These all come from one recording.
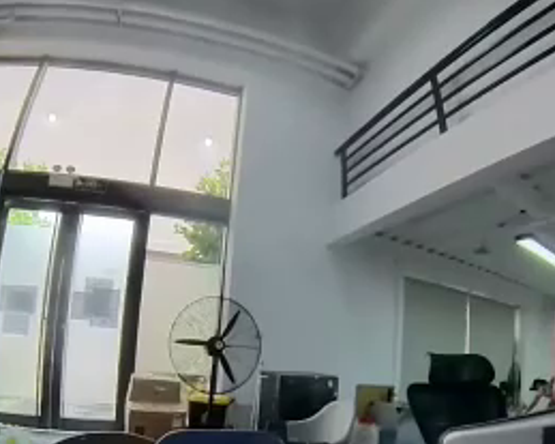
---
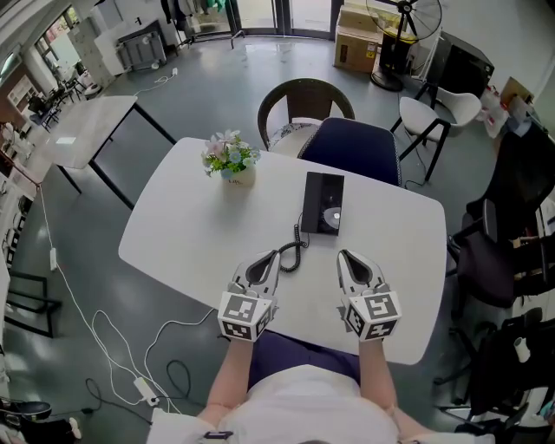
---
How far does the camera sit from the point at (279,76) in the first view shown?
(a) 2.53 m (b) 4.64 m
b

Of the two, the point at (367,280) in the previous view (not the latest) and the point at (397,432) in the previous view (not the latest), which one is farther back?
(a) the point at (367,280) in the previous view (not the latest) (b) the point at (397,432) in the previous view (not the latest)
a

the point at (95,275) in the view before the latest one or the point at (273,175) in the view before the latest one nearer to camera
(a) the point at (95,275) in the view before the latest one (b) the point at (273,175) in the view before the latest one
a

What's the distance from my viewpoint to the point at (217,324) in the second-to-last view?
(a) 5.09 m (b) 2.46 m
b

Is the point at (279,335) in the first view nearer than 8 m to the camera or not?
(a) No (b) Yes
b

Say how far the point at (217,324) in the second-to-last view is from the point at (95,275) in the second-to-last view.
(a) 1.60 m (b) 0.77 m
a

